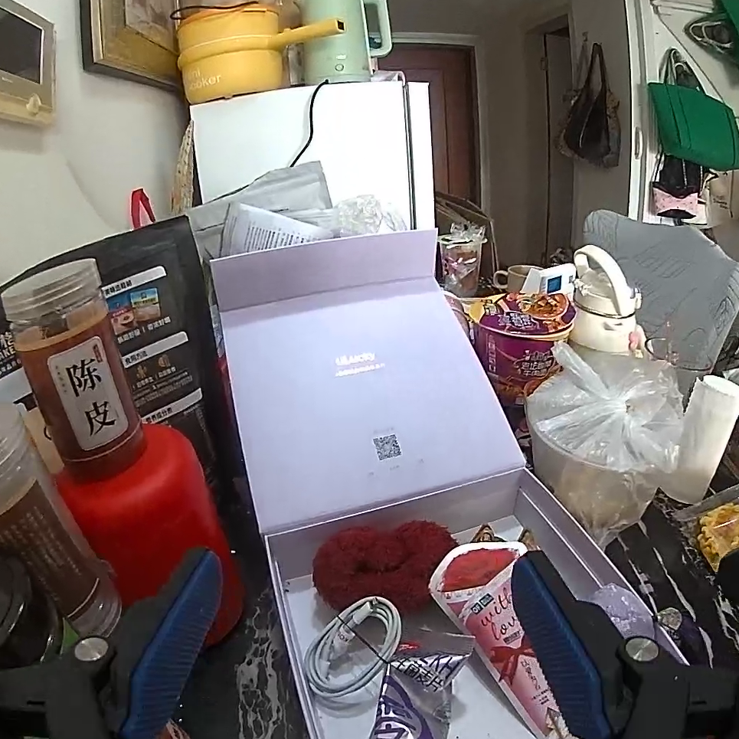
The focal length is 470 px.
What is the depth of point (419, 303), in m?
0.452
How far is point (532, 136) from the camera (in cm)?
258.4
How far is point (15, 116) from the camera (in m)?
0.317
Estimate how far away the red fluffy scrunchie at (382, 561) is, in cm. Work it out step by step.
True size ≈ 8.6 cm
Opposite edges: (312, 567), (436, 567)
Size in the image = 436 - 312 = 124 px
Distance from the camera = focal length × true size / size in the image = 470 × 8.6 / 124 = 32.6 cm
